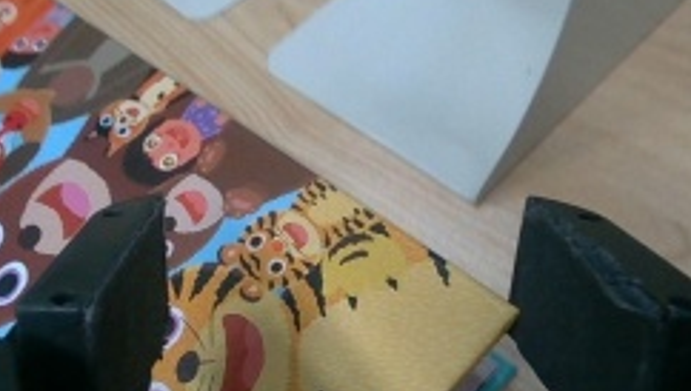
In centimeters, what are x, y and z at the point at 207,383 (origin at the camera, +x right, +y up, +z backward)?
(-2.6, -3.5, -11.1)

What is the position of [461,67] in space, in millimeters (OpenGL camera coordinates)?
(31, 35, -176)

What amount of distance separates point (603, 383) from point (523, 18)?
0.423 ft

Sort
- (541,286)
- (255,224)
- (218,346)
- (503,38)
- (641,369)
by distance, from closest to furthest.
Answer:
(641,369) → (541,286) → (218,346) → (255,224) → (503,38)

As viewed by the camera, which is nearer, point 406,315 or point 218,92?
point 406,315

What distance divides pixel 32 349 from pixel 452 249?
10.1 cm

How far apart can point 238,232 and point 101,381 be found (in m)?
0.08

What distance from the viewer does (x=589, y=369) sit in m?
0.08

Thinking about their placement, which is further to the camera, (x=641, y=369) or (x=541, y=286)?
(x=541, y=286)

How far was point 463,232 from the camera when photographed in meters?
0.15

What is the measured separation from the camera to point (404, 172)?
0.528 feet

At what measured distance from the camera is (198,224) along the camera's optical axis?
0.15 meters

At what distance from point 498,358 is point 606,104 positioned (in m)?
0.07

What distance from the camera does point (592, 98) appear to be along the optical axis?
0.538 ft

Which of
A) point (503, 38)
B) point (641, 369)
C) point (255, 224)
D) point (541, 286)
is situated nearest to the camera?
point (641, 369)

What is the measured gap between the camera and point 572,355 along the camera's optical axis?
3.31 inches

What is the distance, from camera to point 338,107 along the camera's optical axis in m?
0.18

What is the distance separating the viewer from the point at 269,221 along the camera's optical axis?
0.15 meters

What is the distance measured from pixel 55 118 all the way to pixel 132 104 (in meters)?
0.03

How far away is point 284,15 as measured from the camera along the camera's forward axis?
0.20 m

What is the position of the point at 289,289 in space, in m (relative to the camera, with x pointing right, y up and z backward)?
(-0.012, -0.019, -0.127)

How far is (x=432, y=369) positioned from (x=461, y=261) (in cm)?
5.0
